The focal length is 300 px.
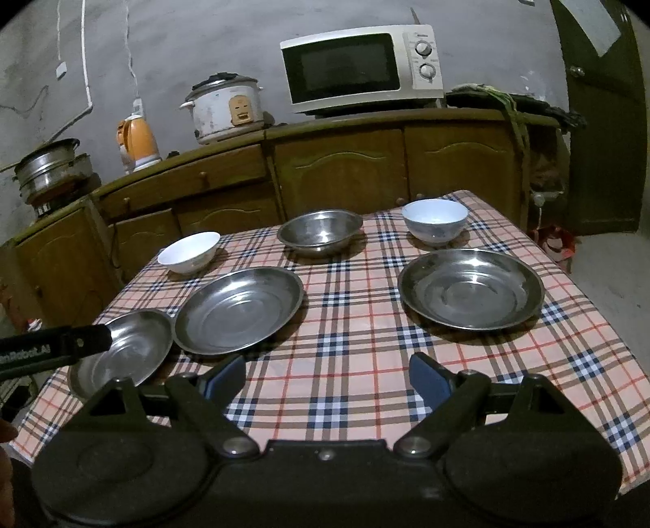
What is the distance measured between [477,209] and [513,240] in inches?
6.50

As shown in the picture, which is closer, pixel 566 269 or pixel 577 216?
pixel 566 269

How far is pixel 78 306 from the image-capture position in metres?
0.986

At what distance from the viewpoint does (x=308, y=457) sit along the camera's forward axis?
52 millimetres

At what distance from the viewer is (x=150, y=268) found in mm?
688

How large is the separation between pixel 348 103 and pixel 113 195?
0.906m

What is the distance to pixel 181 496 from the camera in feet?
0.125

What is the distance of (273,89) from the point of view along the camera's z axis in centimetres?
111.5

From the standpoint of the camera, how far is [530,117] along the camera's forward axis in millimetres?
646

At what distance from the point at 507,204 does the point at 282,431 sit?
896 millimetres

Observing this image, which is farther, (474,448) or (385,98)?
(385,98)

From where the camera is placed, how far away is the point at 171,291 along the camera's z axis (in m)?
0.570

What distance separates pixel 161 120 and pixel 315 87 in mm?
940

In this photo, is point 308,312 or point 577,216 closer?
point 308,312

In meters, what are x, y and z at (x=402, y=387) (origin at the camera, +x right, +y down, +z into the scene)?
(0.080, 0.107, 0.297)

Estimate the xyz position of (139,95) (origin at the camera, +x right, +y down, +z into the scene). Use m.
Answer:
(-0.965, -0.982, 1.114)

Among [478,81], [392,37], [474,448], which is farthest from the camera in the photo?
[478,81]

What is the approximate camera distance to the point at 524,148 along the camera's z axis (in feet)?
2.329

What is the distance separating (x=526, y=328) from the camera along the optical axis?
0.322m

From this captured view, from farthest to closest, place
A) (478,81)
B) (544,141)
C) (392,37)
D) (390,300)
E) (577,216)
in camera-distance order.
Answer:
(577,216)
(478,81)
(544,141)
(392,37)
(390,300)

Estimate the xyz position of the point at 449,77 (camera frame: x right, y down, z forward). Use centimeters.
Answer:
(53.1, -89.0, 99.6)

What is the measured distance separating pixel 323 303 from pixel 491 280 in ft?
0.859

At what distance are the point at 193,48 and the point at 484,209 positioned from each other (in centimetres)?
142.1
